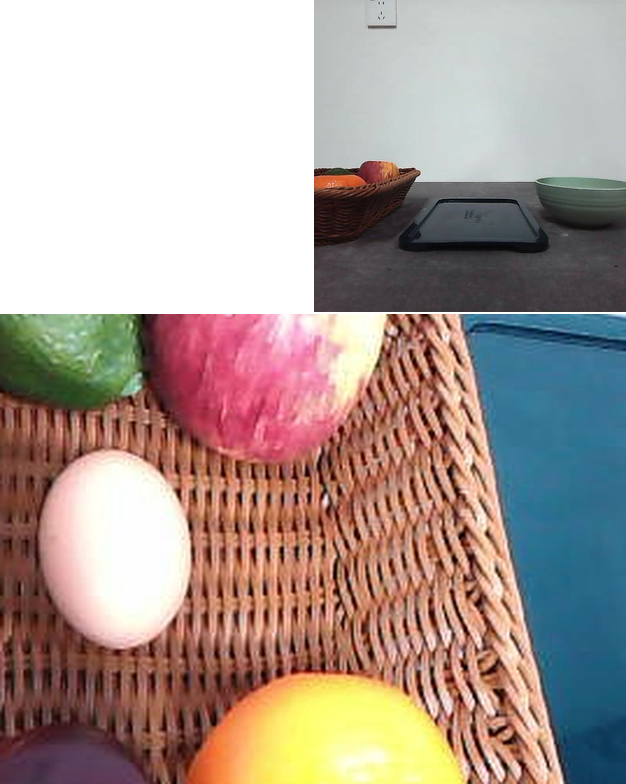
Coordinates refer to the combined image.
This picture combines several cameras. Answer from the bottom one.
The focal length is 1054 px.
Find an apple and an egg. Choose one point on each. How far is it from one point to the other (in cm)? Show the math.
Apple: at (268, 327), depth ≈ 30.3 cm
Egg: at (115, 545), depth ≈ 29.4 cm
Offset in the image plane ≈ 7.7 cm
Depth offset = 30.3 - 29.4 = 0.9 cm
Distance = sqrt(offset in the image plane^2 + depth offset^2) = sqrt(7.7^2 + 0.9^2) = 7.8 cm
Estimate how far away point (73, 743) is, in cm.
25.5
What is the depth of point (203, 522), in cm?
35.3
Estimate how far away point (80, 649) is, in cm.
32.4
